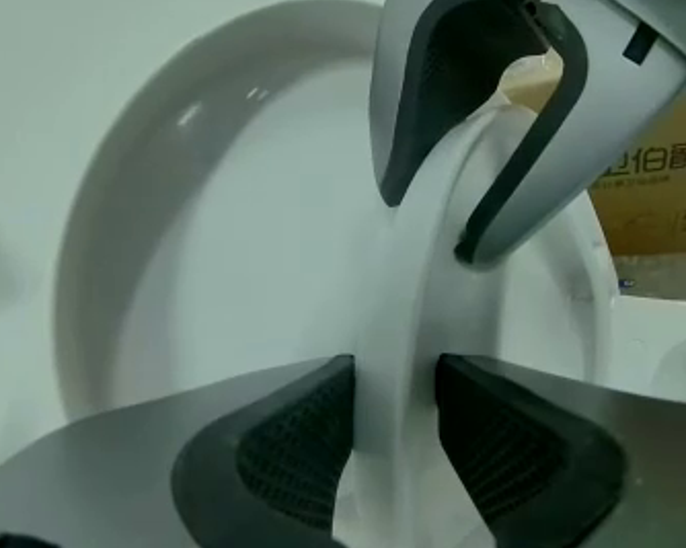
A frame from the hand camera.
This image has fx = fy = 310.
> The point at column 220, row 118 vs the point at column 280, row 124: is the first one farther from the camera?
no
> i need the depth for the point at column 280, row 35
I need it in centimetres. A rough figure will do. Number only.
11
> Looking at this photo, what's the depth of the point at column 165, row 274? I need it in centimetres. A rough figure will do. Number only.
11
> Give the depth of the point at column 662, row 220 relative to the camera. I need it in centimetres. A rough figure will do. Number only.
54
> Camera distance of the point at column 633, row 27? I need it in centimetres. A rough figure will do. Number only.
4
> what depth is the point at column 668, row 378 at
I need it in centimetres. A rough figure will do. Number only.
30
